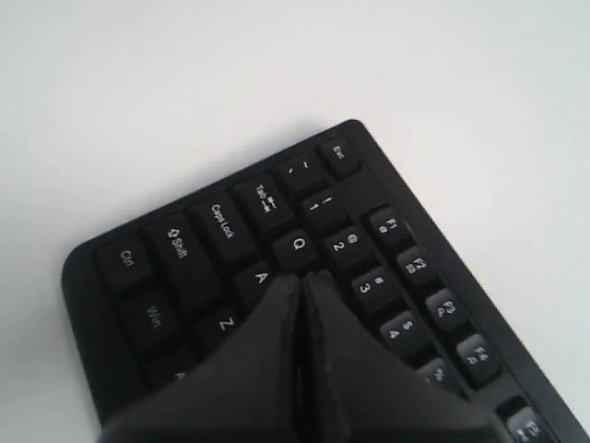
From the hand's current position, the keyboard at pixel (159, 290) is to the left.
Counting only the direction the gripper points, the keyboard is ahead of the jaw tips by 0.05 meters.
